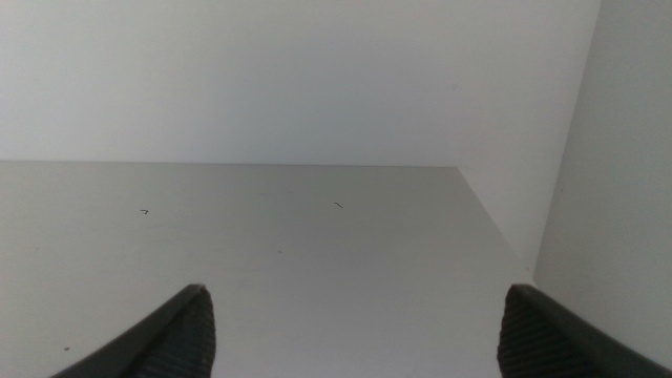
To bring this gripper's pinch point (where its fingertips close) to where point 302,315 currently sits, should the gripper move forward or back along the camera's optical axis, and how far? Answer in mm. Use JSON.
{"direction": "forward", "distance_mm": 269}

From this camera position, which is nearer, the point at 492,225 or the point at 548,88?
the point at 492,225

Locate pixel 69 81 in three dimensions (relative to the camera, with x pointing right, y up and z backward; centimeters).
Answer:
(-33.6, 13.4, -60.2)

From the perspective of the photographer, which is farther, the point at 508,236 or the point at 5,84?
the point at 508,236

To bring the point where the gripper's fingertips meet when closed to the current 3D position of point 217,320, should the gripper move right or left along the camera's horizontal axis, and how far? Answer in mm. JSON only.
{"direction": "left", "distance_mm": 100}

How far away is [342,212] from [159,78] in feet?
0.96

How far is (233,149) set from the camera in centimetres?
65.2

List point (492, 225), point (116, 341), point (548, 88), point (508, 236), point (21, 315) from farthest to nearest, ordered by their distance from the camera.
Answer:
point (508, 236), point (548, 88), point (492, 225), point (21, 315), point (116, 341)

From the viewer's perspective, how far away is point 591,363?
0.08 meters

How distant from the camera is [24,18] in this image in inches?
22.26

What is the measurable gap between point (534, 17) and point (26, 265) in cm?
61.4

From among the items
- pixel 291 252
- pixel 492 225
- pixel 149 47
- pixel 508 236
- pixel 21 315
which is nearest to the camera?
pixel 21 315

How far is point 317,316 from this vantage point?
1.269 ft

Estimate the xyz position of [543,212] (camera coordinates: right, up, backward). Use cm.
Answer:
(31.0, -3.7, -71.4)

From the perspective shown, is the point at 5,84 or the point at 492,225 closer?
the point at 492,225

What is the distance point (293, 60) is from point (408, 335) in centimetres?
37.5

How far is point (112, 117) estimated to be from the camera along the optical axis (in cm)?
62.6

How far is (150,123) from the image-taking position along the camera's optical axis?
0.63 metres

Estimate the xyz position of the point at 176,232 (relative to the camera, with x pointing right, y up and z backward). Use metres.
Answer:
(-0.164, -0.046, -0.491)

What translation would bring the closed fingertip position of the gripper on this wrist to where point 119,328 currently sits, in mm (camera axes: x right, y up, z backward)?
(-173, -76, -248)

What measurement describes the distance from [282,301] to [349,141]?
30.5 cm

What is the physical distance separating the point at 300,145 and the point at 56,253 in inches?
12.60

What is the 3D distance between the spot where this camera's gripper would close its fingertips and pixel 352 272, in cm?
32.8

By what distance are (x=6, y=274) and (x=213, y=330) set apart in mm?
396

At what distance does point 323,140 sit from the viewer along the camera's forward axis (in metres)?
0.65

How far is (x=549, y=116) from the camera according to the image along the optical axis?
2.121 ft

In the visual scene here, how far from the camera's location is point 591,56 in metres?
0.60
